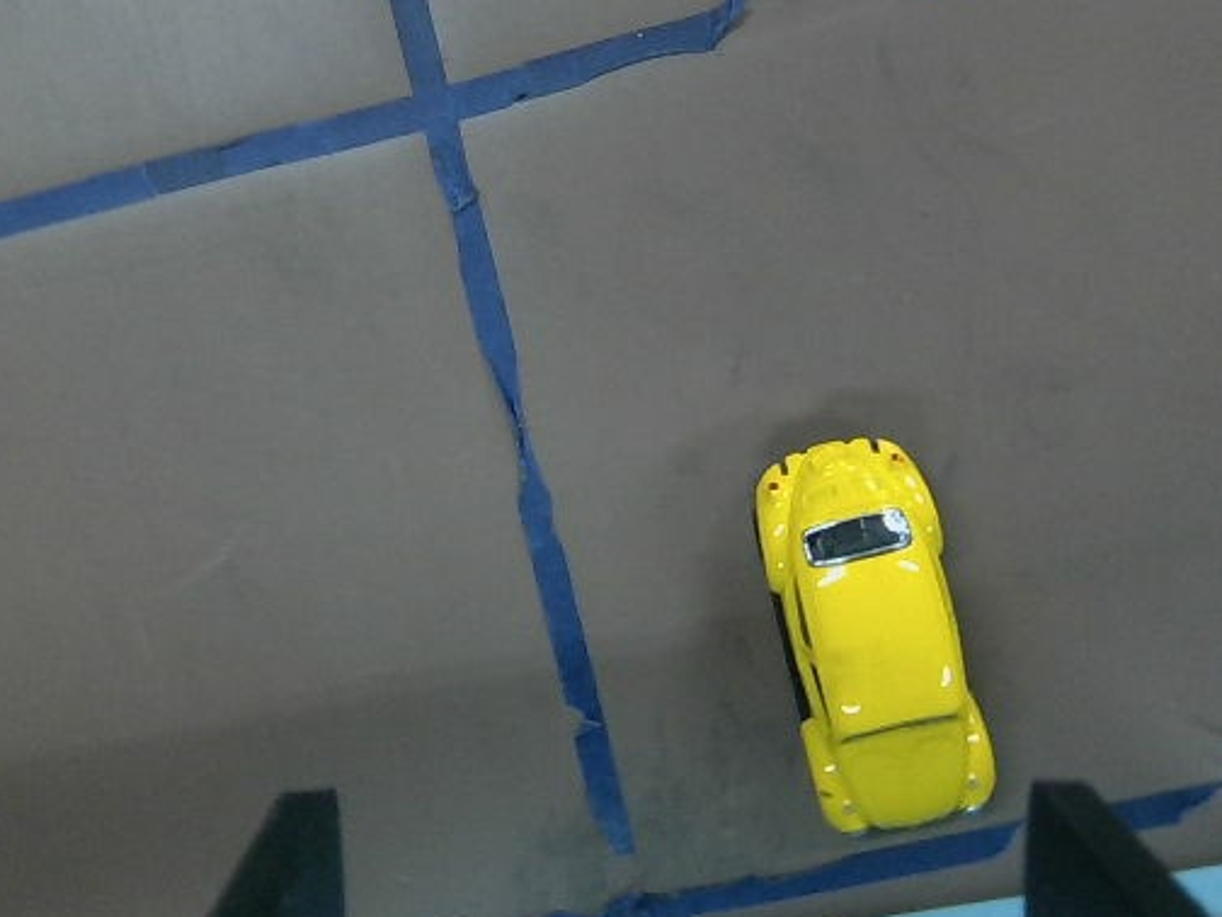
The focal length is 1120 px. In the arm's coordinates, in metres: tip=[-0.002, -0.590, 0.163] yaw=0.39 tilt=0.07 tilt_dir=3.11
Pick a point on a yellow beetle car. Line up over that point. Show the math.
Yellow beetle car: at (893, 728)
Going straight down, the gripper lands at: (673, 575)
Offset right in the picture ~ 0.055 m
Offset up in the picture ~ -0.032 m
Picture right, in the arm's axes = (cos(yaw), sin(yaw)) = (cos(0.39), sin(0.39)) = (0.925, 0.380)
Picture up, in the arm's axes = (-sin(yaw), cos(yaw)) = (-0.380, 0.925)
Move = offset right * picture right + offset up * picture up = 0.055 * (0.925, 0.380) + (-0.032) * (-0.380, 0.925) = (0.063, -0.009) m
New position = tip + move = (-0.002, -0.590) + (0.063, -0.009) = (0.061, -0.599) m
Length of the move = sqrt(0.063**2 + (-0.009)**2) = 0.064 m
Already lined up (within 0.02 m)? 0.064 >= 0.02, so no
